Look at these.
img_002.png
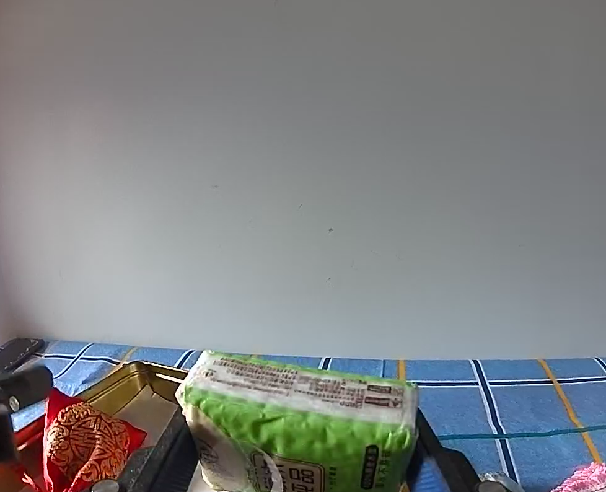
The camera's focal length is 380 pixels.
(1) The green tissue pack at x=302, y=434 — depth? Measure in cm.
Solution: Approximately 8.5 centimeters.
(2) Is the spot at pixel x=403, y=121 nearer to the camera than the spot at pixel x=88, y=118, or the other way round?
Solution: The spot at pixel x=403, y=121.
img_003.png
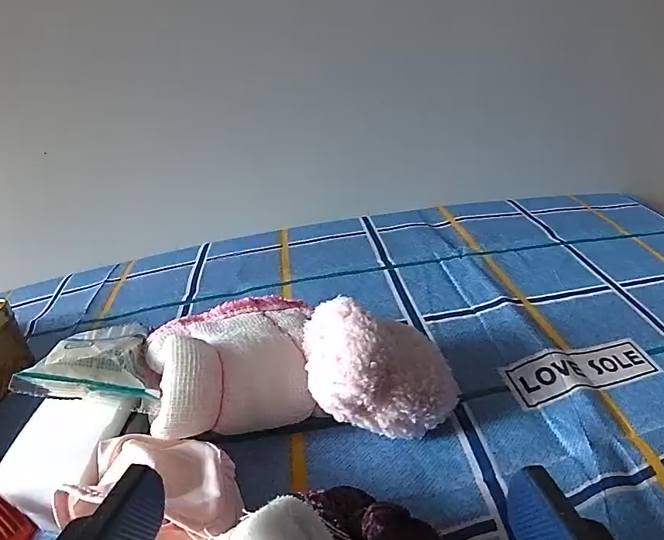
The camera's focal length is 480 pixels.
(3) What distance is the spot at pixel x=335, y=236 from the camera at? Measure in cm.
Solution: Approximately 43.0 centimeters.
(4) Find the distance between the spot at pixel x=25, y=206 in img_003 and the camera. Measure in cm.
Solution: Approximately 42.6 centimeters.
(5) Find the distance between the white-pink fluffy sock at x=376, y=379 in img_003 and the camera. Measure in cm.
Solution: Approximately 18.4 centimeters.
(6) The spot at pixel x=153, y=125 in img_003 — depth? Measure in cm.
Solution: Approximately 41.7 centimeters.
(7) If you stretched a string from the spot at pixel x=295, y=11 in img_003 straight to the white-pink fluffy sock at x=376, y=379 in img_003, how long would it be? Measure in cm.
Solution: Approximately 35.2 centimeters.
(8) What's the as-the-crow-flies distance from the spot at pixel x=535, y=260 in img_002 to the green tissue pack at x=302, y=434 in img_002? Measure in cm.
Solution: Approximately 33.6 centimeters.
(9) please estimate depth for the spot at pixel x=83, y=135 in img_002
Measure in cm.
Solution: Approximately 39.7 centimeters.
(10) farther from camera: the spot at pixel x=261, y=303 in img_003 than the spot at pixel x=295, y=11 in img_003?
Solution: No.
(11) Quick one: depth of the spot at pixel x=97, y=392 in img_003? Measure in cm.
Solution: Approximately 20.0 centimeters.
